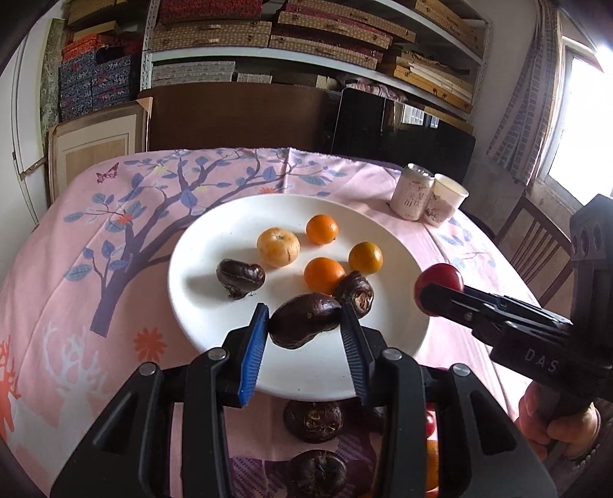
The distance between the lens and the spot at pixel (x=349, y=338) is 9.8 centimeters.
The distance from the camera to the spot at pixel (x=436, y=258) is 32.0 centimeters.
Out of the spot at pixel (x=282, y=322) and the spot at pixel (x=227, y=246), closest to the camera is the spot at pixel (x=282, y=322).
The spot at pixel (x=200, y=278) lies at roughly 20.7 centimeters from the camera.
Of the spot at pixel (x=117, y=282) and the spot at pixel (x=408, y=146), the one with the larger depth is the spot at pixel (x=408, y=146).
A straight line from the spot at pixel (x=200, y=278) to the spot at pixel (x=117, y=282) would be 10.2 centimeters long.
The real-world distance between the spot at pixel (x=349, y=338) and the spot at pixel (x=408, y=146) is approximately 127.2 centimeters.
